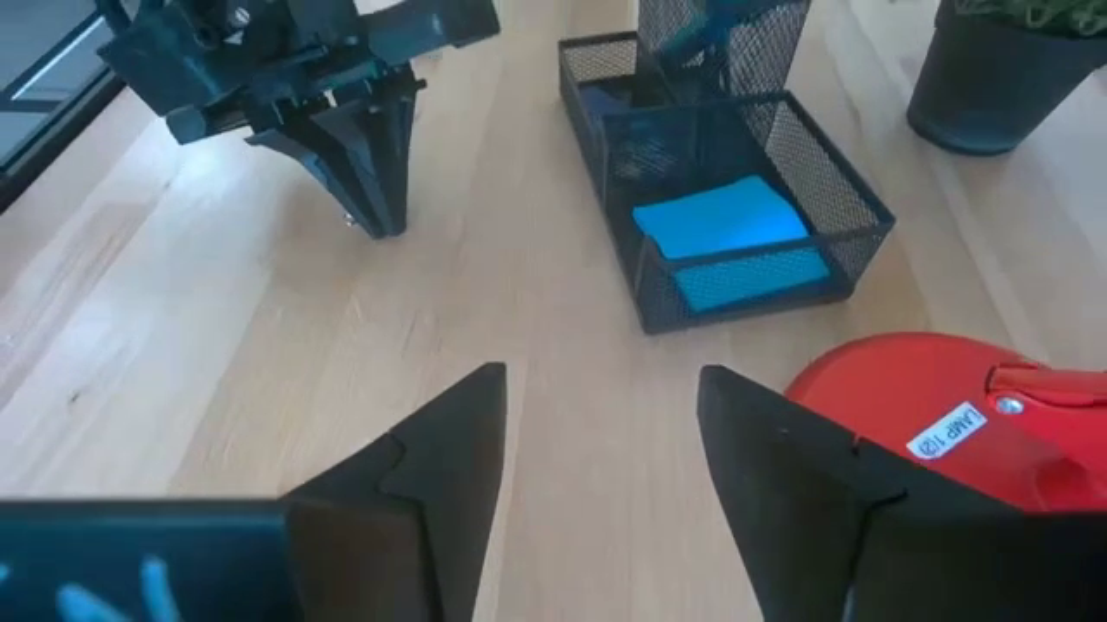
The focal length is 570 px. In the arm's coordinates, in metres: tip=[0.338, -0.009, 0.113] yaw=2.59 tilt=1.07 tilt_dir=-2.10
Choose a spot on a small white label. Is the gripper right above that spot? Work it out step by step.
Small white label: pixel (952, 425)
Spot straight below the gripper: (589, 586)
Offset right in the picture ≈ 0.134 m
Offset up in the picture ≈ 0.046 m
Picture right, in the arm's axes = (cos(yaw), sin(yaw)) = (cos(2.59), sin(2.59)) = (-0.852, 0.524)
Picture up, in the arm's axes = (-sin(yaw), cos(yaw)) = (-0.524, -0.852)
Move = offset right * picture right + offset up * picture up = 0.134 * (-0.852, 0.524) + 0.046 * (-0.524, -0.852) = (-0.138, 0.031) m
Goal = tip + move = (0.338, -0.009) + (-0.138, 0.031) = (0.200, 0.022) m
Length of the move = sqrt((-0.138)^2 + 0.031^2) = 0.141 m
Lined up (within 0.02 m)? 0.141 >= 0.02, so no
